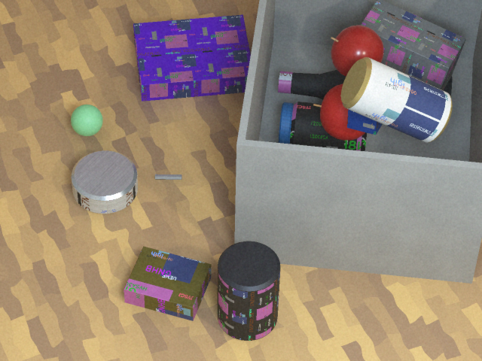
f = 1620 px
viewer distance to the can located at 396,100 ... 192 centimeters
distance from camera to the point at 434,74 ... 209 centimeters
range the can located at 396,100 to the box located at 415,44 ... 20 centimeters
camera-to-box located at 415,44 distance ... 209 centimeters
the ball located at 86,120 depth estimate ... 214 centimeters
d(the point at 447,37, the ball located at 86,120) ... 49 centimeters
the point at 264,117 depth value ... 220 centimeters
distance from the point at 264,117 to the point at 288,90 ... 5 centimeters
